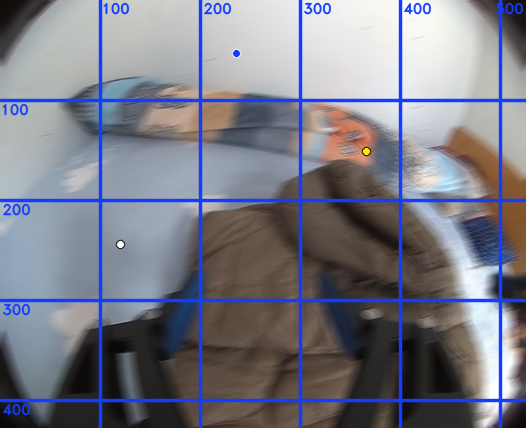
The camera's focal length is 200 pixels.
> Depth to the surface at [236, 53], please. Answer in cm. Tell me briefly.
Close to 70.5 cm.
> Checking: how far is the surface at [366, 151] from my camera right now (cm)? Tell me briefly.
Its depth is about 55.8 cm.
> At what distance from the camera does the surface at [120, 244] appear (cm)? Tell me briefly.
I'd say 25.9 cm.
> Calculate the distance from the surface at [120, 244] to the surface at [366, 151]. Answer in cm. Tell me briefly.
I'd say 67.5 cm.
